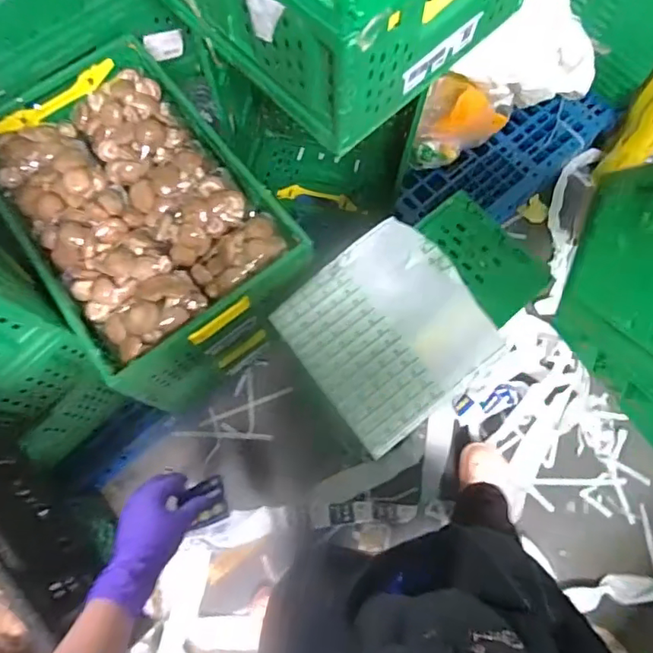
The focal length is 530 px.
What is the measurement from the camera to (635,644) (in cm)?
112.2

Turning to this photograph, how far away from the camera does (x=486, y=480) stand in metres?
1.207

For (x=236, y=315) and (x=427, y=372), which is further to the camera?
(x=236, y=315)

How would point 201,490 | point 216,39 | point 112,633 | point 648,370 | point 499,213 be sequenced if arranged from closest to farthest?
point 648,370
point 112,633
point 201,490
point 216,39
point 499,213

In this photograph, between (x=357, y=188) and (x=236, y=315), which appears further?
(x=357, y=188)

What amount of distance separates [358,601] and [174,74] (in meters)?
1.075

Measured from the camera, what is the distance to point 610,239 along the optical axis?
0.565 metres

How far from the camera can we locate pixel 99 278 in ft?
2.940

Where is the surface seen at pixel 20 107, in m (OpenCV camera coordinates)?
(-0.590, -0.424, 0.982)

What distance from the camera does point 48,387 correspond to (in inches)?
36.03

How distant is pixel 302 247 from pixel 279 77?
270mm

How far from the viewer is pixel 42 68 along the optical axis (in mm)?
964

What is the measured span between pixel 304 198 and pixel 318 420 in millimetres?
541

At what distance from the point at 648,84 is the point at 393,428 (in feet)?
3.511

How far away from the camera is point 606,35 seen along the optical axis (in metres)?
1.208

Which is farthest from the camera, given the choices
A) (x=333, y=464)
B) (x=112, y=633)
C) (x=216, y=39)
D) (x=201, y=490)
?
(x=333, y=464)

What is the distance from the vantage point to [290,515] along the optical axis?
4.095 ft

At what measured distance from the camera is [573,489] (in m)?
1.227

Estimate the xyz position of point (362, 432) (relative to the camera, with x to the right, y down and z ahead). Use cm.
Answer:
(5.1, 14.5, 77.0)

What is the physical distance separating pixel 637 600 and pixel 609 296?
2.979ft

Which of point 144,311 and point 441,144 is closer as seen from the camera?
point 144,311

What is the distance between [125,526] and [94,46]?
2.948ft

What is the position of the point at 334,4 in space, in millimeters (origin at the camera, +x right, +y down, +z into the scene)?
(8, -309, 483)
